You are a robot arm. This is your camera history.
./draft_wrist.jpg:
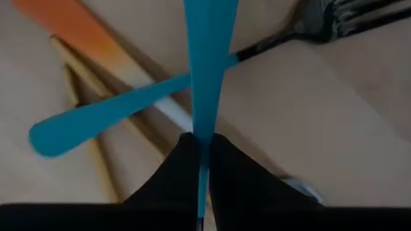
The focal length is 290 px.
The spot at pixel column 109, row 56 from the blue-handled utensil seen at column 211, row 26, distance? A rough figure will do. 49 mm
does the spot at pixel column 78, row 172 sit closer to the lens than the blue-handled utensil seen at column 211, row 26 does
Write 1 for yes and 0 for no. 0
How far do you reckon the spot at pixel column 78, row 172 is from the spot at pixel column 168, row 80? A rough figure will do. 69 mm
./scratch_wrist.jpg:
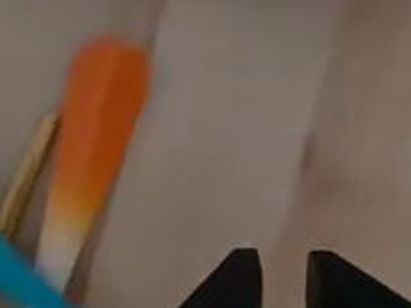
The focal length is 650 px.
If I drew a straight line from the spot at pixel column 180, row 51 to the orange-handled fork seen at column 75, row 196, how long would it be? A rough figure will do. 46 mm
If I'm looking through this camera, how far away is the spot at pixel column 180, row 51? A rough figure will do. 173 mm
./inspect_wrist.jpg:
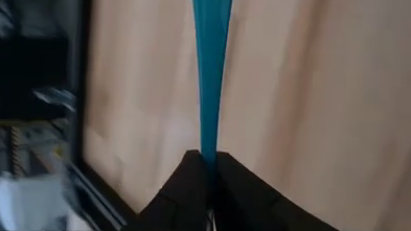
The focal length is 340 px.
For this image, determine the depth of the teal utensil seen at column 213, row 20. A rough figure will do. 86 mm
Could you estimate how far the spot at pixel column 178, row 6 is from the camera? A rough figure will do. 297 mm
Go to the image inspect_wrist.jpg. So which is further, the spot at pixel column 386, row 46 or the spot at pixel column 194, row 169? the spot at pixel column 386, row 46
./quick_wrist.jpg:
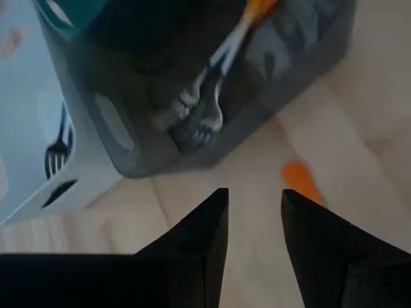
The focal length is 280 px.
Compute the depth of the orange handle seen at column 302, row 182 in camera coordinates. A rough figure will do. 208 mm
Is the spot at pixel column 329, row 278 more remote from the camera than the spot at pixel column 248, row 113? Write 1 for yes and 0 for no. 0
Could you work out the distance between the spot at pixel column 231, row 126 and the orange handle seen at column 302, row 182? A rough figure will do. 78 mm
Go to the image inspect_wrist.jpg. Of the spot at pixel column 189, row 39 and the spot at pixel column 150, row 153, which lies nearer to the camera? the spot at pixel column 189, row 39
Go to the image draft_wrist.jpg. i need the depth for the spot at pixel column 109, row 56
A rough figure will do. 114 mm
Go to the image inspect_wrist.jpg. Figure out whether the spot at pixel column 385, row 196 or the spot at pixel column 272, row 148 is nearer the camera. the spot at pixel column 385, row 196
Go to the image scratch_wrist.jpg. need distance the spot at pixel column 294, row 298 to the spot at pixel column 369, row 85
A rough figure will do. 61 mm
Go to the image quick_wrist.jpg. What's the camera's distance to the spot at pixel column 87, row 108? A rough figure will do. 226 mm
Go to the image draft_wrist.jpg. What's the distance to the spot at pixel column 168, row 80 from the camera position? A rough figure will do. 117 mm
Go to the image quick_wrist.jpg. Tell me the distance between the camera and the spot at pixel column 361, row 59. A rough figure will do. 202 mm
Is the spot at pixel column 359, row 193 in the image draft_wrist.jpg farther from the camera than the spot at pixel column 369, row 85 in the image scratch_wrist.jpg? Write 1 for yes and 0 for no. 0
